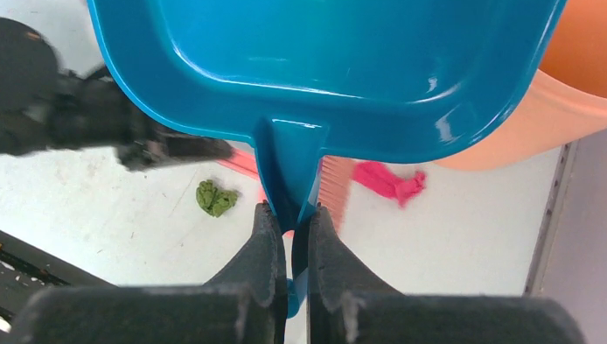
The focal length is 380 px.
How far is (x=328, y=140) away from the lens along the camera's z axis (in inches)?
4.44

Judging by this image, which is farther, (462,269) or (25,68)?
(462,269)

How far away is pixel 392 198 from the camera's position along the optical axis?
47.1 cm

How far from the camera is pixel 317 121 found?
11.7cm

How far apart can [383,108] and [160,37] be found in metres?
0.075

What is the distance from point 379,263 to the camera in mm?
452

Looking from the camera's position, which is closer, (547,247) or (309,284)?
(309,284)

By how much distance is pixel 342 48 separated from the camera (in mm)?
116

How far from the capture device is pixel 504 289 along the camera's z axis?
455mm

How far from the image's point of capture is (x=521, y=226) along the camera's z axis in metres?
0.475

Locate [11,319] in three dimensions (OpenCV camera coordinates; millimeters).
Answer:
(-317, 160, 407)

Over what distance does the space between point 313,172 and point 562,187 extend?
0.507 m

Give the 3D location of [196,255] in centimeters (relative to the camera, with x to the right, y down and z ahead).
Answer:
(-12.5, 9.7, 43.9)

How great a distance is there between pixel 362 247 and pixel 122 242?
0.281 meters

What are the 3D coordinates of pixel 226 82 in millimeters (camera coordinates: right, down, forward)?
(-26, -30, 126)

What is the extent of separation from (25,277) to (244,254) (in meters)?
0.449

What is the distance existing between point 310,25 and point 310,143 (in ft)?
0.118

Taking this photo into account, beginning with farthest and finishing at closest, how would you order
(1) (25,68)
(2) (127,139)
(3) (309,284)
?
(2) (127,139)
(1) (25,68)
(3) (309,284)

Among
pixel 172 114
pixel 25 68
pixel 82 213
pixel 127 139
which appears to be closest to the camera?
pixel 172 114

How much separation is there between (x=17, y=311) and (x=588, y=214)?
2.225 ft

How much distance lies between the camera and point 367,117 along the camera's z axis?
0.120 meters

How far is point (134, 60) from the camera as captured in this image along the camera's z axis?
4.42 inches

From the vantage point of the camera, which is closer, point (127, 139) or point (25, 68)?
point (25, 68)
